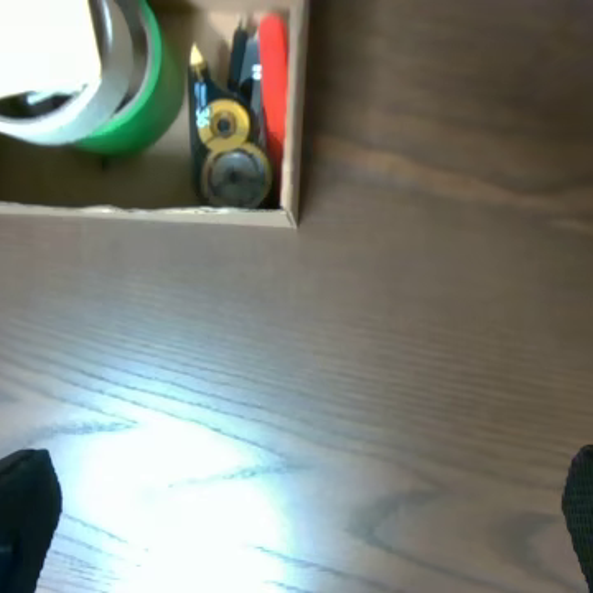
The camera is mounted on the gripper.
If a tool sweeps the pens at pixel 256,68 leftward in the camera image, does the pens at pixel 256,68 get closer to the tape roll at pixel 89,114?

yes

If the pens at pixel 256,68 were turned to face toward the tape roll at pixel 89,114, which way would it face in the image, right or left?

left

